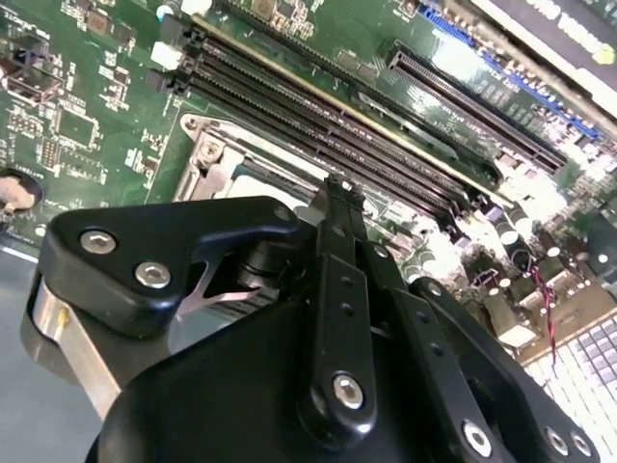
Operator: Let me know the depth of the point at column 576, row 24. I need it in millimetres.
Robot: The point at column 576, row 24 has a depth from the camera of 77 millimetres.
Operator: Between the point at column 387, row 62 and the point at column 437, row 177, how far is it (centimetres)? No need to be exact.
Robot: The actual distance between the point at column 437, row 177 and the point at column 387, row 62 is close to 6 centimetres.
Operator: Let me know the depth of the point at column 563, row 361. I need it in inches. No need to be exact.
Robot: From the viewpoint of this photo, the point at column 563, row 361 is 8 inches away.
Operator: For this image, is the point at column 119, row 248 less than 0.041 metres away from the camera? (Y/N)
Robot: N
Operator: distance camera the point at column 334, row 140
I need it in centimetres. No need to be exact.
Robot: Measured from the camera, the point at column 334, row 140 is 16 centimetres away.
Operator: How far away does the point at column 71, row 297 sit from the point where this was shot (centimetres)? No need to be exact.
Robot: In camera coordinates, the point at column 71, row 297 has a depth of 7 centimetres.
